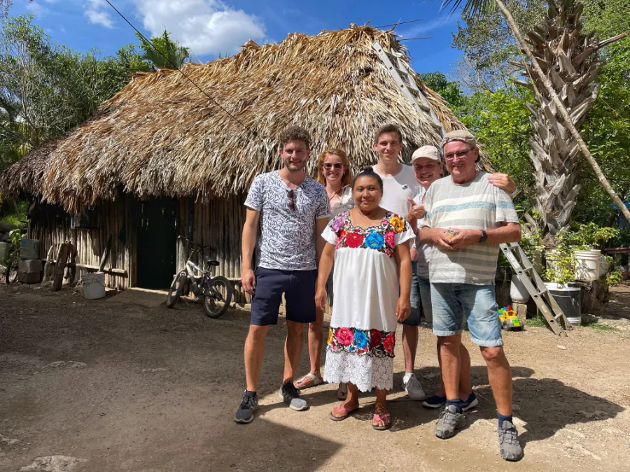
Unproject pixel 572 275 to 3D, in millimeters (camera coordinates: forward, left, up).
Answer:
(5637, -3341, -518)

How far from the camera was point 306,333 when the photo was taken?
4.94 metres

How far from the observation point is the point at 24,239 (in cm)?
868

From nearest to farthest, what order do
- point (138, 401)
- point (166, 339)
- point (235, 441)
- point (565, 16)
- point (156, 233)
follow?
point (235, 441) < point (138, 401) < point (166, 339) < point (565, 16) < point (156, 233)

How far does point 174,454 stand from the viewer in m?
2.23

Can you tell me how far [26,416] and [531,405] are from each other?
10.6ft

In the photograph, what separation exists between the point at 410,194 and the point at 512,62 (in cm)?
458

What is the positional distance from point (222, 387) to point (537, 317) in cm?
432

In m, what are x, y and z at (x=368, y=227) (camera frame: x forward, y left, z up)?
(2.49, -0.31, 0.05)

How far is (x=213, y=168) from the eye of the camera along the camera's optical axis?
5613 mm

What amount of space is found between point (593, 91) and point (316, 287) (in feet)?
18.2

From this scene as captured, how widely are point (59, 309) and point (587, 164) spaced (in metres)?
8.04

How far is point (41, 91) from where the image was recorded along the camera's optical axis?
14.1m

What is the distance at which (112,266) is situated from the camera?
758 cm

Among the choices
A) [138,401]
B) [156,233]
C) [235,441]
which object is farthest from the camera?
[156,233]

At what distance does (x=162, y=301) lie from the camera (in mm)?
6555

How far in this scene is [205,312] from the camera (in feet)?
19.6

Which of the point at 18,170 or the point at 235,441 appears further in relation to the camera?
the point at 18,170

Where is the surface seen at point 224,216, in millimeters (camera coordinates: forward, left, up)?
(6363, 1329, 287)

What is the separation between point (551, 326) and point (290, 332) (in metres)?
3.68

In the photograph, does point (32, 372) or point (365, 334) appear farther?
point (32, 372)

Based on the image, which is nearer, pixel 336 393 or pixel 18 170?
pixel 336 393

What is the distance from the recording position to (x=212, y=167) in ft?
18.5
